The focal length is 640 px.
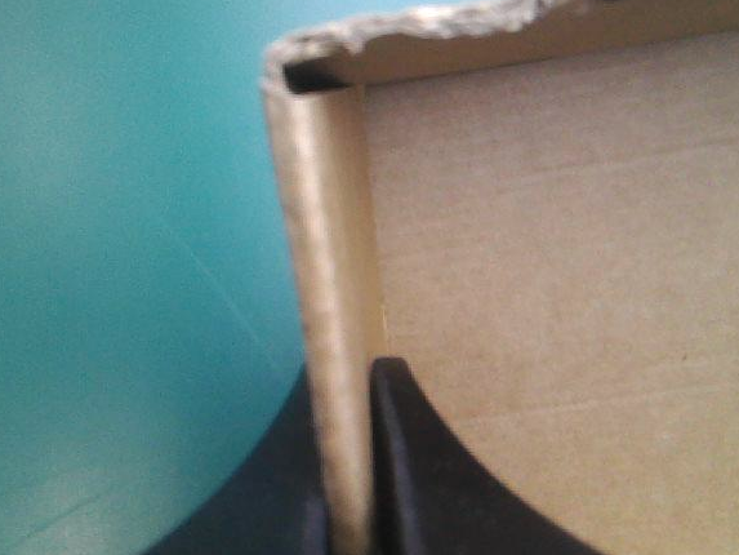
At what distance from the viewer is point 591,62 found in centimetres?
18.6

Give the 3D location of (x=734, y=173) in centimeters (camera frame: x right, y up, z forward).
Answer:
(10.8, 3.1, 19.3)

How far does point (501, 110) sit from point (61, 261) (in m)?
0.233

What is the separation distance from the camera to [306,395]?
100 millimetres

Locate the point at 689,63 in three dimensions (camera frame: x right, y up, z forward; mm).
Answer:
(93, 63, 187)

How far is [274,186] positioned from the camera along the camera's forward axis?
0.320 metres

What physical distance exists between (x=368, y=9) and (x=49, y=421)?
0.260 meters

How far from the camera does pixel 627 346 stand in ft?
0.660

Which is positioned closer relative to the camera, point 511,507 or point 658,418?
point 511,507

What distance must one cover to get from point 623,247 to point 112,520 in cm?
25.1

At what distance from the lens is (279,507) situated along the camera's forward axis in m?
0.073

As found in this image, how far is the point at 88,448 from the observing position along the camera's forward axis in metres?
0.303

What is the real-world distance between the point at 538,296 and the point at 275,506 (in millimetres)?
141

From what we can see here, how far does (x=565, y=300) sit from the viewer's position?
0.199 meters

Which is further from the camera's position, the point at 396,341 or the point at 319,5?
the point at 319,5

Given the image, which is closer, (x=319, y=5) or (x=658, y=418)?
(x=658, y=418)

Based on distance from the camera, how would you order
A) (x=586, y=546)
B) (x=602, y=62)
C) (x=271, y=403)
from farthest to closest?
(x=271, y=403), (x=602, y=62), (x=586, y=546)

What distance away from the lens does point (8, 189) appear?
31.9 cm

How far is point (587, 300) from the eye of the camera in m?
0.199

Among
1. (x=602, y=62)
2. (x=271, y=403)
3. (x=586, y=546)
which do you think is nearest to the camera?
(x=586, y=546)

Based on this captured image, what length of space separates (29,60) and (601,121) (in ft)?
0.957

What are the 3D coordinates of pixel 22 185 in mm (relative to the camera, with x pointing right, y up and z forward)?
(-176, 47, 319)

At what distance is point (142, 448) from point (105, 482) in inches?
0.87
